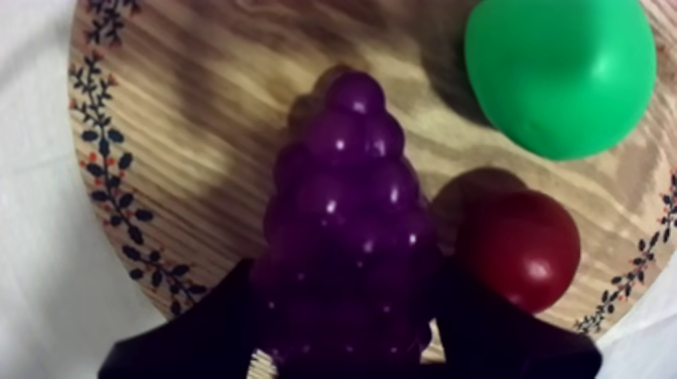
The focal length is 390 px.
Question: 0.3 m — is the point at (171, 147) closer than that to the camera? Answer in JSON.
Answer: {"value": true}

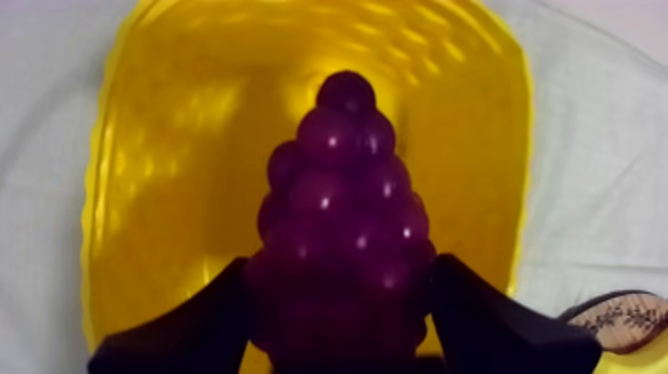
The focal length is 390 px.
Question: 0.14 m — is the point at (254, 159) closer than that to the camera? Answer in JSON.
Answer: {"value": false}

